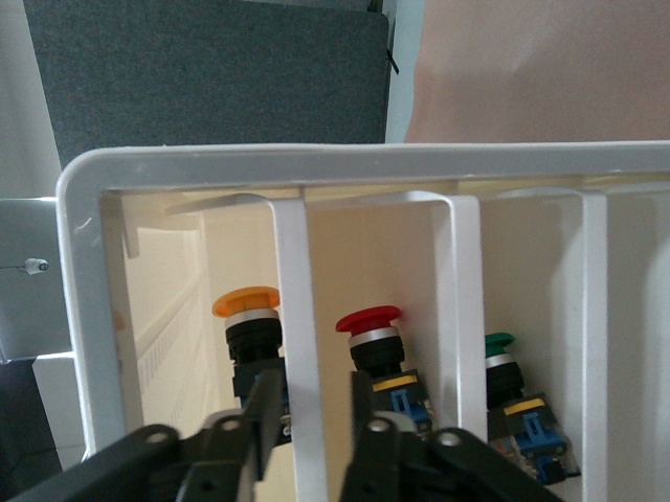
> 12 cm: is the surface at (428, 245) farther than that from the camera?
yes
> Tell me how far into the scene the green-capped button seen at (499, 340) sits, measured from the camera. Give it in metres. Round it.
0.23 m
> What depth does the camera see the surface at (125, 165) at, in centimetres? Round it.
12 cm
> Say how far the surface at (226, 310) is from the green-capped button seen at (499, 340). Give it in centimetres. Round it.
15 cm
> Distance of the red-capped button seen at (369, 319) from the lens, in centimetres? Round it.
22 cm
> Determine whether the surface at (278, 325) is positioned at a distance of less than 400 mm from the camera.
yes
